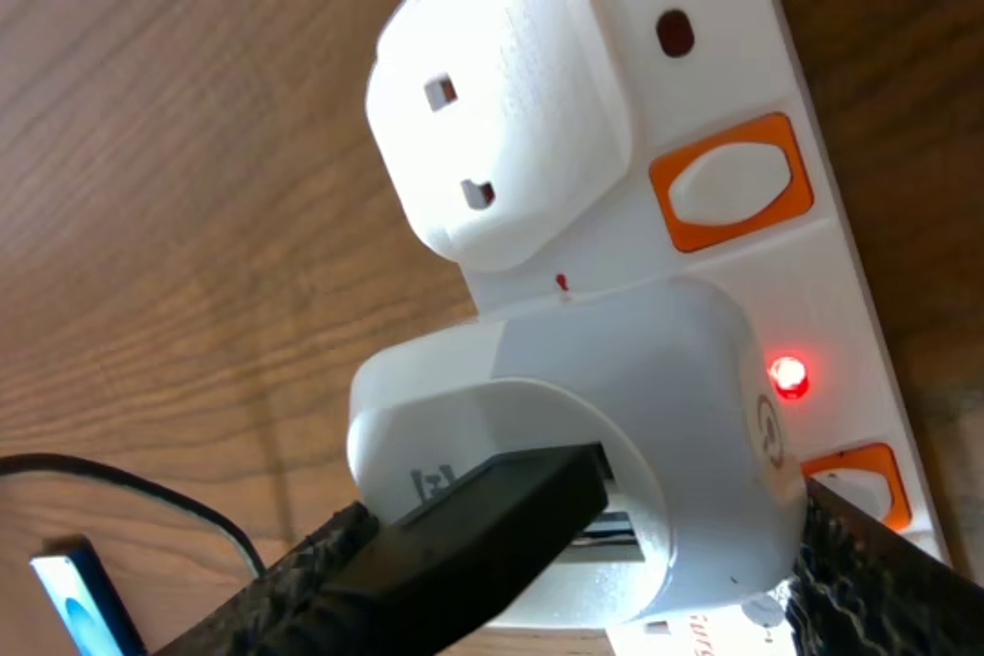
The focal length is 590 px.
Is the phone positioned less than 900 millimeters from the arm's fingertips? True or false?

True.

